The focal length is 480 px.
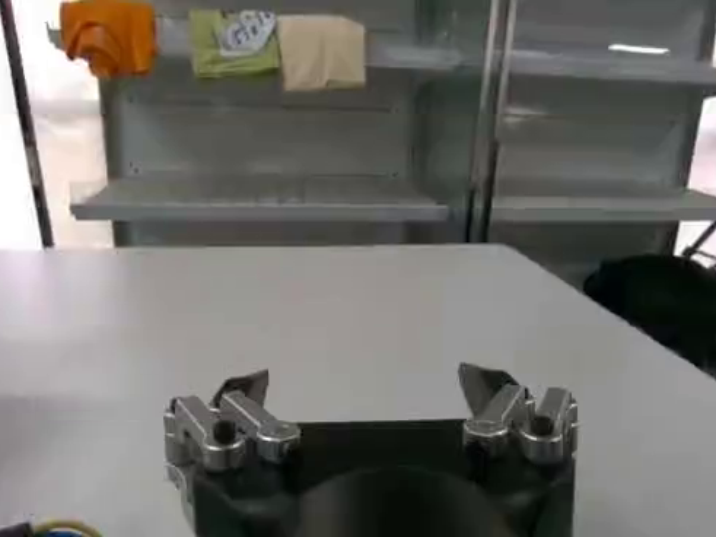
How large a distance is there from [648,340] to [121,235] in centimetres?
146.1

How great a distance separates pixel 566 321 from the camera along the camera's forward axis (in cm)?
47.1

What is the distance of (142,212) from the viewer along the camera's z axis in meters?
1.13

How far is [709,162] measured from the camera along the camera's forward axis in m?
1.77

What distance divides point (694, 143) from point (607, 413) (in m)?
1.80

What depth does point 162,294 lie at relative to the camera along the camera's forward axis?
49.3 cm

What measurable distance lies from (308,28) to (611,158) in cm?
117.7

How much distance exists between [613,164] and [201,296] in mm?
1646

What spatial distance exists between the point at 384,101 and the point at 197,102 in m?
0.56

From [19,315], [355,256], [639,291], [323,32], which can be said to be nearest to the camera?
[19,315]

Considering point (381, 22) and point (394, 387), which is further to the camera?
point (381, 22)

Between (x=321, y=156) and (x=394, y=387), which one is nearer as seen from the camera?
(x=394, y=387)

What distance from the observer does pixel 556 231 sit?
67.14 inches

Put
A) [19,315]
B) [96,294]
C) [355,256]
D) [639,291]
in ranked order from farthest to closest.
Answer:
[639,291] → [355,256] → [96,294] → [19,315]

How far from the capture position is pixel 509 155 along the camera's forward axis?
1.62m

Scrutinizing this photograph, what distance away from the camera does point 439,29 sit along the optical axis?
140.0cm

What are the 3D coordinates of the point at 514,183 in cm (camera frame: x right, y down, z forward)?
(51.1, -27.9, 159.1)

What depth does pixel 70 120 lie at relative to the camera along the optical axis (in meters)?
1.60

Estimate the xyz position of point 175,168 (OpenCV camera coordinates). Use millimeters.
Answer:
(-561, -306, 1485)

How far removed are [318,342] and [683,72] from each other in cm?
136.7

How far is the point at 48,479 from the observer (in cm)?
25.0

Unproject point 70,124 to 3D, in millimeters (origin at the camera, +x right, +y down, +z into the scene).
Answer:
(-959, -478, 1601)

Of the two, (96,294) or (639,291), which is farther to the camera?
(639,291)
